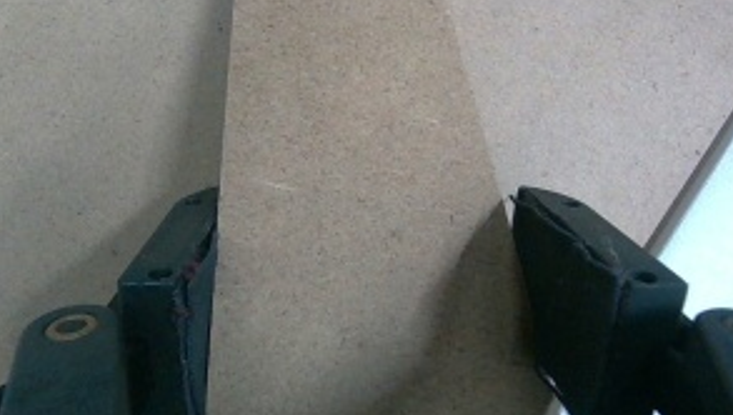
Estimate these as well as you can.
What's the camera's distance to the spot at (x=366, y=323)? I'd estimate 83 mm.
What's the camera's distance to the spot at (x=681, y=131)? I'd estimate 151 mm.
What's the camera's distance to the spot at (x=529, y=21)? I'd estimate 145 mm.
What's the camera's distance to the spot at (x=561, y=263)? I'd estimate 81 mm.
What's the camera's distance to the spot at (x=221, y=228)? I'd estimate 84 mm.
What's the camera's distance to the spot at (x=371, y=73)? I'd estimate 98 mm.
